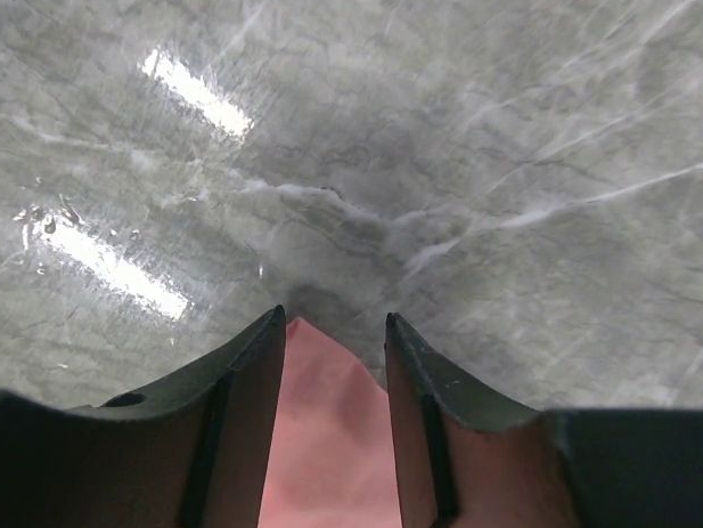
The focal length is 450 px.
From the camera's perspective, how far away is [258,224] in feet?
0.499

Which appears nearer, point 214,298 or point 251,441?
point 251,441

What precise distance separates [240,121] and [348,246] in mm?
55

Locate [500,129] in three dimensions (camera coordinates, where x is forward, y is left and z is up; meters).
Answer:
(0.155, -0.052, 0.047)

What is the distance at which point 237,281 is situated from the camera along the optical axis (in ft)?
0.511

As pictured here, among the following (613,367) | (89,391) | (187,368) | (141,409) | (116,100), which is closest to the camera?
(141,409)

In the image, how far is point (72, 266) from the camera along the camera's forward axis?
14.7cm

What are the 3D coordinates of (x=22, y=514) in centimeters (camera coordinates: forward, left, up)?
(3.8, 2.8, -2.1)

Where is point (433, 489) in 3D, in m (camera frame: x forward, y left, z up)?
(0.061, -0.011, -0.031)

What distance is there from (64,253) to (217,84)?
0.075 meters

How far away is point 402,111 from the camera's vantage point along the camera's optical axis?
0.149 metres

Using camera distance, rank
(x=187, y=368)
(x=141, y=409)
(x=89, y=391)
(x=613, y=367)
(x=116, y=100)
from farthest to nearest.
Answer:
(x=613, y=367)
(x=89, y=391)
(x=116, y=100)
(x=187, y=368)
(x=141, y=409)

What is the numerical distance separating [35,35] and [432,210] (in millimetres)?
134

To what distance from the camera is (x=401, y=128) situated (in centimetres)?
15.1

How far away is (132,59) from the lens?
0.135 meters

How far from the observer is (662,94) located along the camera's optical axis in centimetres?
16.0

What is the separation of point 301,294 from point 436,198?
0.059 m

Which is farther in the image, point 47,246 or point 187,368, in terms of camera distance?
point 47,246

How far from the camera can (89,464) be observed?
0.152 ft

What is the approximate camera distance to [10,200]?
140 millimetres

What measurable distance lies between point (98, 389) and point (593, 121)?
202 millimetres

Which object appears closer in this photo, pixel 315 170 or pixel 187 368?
pixel 187 368

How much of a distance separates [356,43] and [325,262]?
73 millimetres
